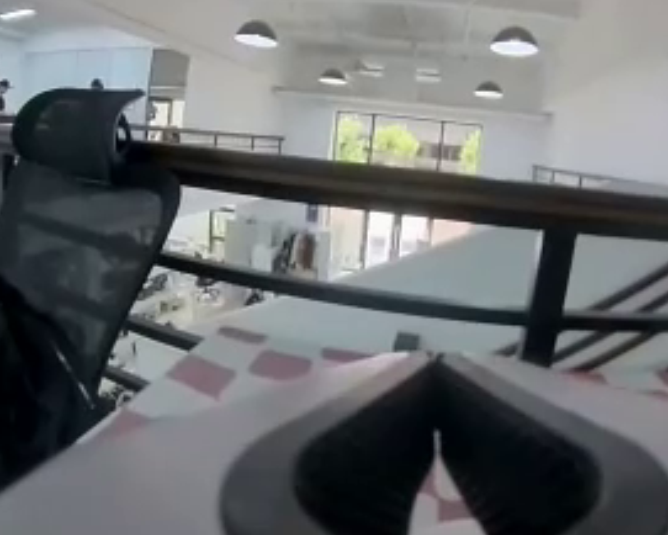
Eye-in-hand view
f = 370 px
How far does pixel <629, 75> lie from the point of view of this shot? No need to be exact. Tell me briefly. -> From the lens, pixel <629, 75> is about 280 centimetres away.
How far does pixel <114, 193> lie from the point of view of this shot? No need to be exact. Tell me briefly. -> From the lens, pixel <114, 193> is about 59 centimetres away.
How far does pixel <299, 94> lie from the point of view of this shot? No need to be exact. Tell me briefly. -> From the lens, pixel <299, 94> is about 539 centimetres away.
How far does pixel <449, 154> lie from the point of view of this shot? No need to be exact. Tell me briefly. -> From the lens, pixel <449, 154> is about 495 centimetres away.
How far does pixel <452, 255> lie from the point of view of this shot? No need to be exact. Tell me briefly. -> From the lens, pixel <452, 255> is about 198 centimetres away.
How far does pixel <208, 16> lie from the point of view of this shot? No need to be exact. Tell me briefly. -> From the lens, pixel <208, 16> is about 442 centimetres away.
